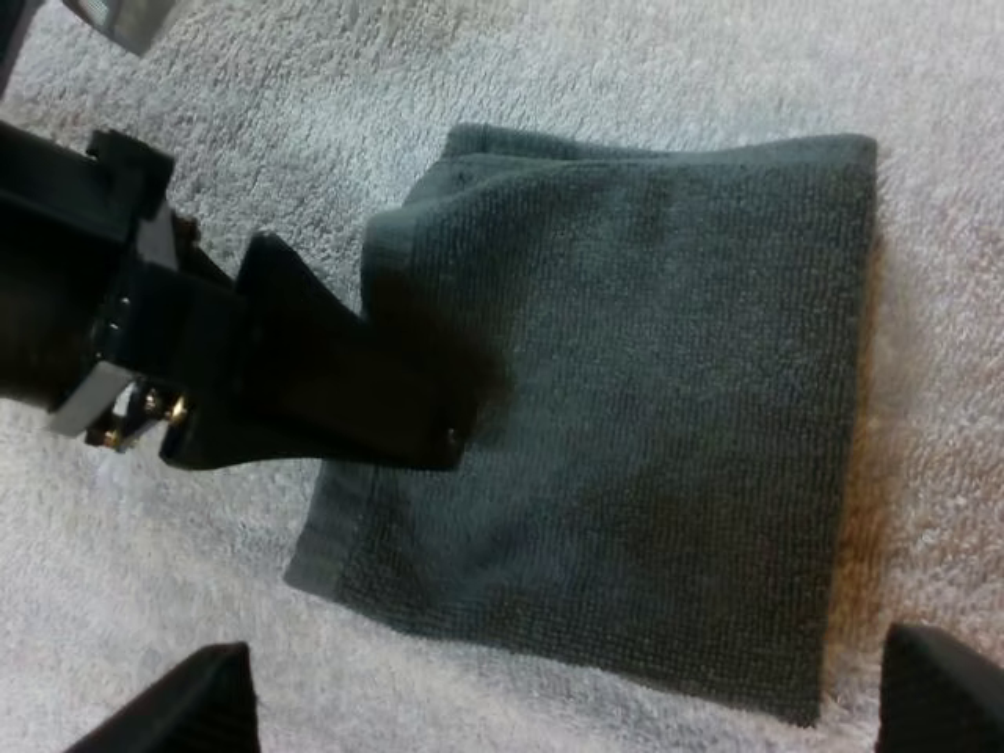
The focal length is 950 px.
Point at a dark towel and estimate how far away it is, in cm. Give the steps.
Location: (643, 312)
Edges: (551, 656), (612, 150)
Span in the image = √((612 − 551)² + (656 − 150)²) = 510 px
Real span ≈ 15.7 cm
Distance = focal length × real span ÷ span in the image = 950 × 15.7 ÷ 510 = 29.2 cm
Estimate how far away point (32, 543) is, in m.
0.34
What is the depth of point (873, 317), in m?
0.28
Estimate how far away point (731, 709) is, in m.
0.27
